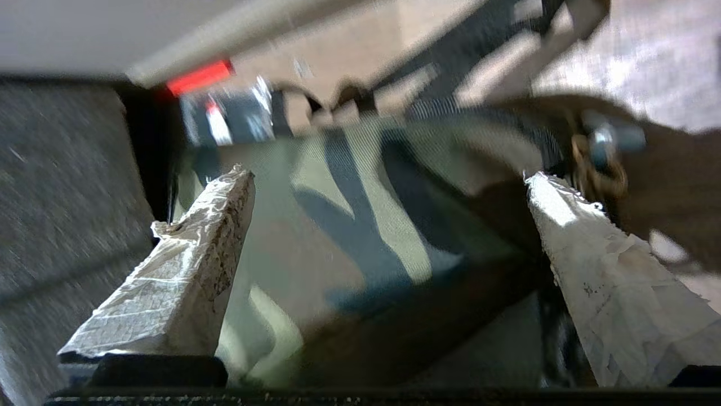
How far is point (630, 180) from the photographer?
0.268 meters

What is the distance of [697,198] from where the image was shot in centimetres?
24.7

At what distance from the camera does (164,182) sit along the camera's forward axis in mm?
584

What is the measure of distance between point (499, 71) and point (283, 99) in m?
0.270

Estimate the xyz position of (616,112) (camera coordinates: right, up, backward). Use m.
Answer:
(0.187, 0.067, -0.264)

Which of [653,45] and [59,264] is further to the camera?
[59,264]

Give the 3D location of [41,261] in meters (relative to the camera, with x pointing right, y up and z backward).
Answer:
(-0.402, -0.071, -0.452)

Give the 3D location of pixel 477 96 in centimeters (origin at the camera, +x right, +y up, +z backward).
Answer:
(10.3, 9.6, -32.2)

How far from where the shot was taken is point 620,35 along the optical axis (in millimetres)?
249

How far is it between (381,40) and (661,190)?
10.48 inches

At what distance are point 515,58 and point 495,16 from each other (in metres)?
0.037

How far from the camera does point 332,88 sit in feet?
1.354

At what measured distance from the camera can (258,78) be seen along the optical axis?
48.3 cm

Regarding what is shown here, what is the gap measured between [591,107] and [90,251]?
1.973 ft

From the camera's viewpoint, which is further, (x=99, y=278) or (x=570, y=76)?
(x=99, y=278)

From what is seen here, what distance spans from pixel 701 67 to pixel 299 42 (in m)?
0.363

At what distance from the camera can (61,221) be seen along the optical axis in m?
0.465

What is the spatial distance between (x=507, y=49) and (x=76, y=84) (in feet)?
1.775

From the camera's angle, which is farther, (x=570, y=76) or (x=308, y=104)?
(x=308, y=104)

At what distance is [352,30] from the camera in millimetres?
374

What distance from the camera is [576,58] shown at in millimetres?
269
